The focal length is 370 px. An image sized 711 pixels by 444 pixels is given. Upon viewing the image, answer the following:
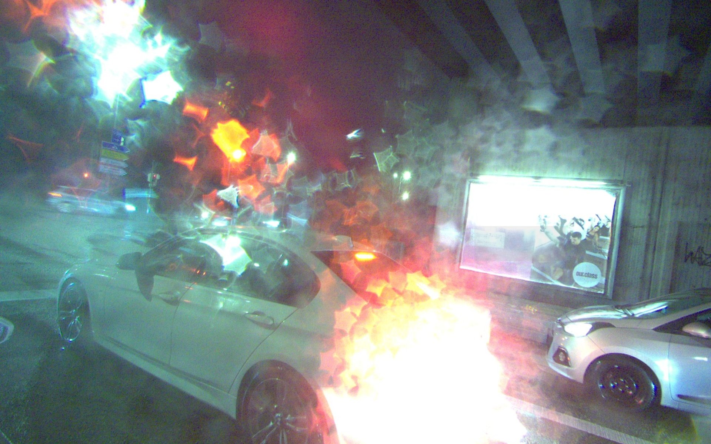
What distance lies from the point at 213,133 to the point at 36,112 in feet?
80.3

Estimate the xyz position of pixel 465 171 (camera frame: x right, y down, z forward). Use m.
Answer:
(3.28, -1.75, 11.03)

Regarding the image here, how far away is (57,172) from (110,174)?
31127 mm

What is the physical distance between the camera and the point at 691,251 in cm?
840

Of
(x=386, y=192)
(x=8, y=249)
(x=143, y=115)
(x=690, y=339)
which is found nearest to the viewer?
(x=690, y=339)

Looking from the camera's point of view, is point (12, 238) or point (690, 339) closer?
point (690, 339)

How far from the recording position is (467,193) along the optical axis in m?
10.8

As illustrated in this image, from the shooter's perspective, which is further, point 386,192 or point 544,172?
point 386,192

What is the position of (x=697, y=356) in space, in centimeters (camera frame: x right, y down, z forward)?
(338, 119, 363)

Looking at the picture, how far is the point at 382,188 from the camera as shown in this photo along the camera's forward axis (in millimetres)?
37236

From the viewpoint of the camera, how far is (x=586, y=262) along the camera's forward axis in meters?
9.29

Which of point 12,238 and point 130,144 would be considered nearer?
point 12,238

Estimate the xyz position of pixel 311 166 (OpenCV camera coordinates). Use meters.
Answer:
(-3.62, -5.02, 29.09)

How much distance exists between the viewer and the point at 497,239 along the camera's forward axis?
34.0ft

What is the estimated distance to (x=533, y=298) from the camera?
9931mm

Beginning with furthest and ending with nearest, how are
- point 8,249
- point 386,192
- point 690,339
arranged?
point 386,192, point 8,249, point 690,339

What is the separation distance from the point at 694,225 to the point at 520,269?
3.84m

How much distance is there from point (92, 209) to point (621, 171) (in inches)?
996

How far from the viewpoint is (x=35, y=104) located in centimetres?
5409

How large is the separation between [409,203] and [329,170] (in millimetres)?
12347

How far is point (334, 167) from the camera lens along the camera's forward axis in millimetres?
28787

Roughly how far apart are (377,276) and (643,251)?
8870 mm

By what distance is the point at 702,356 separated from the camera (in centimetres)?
363
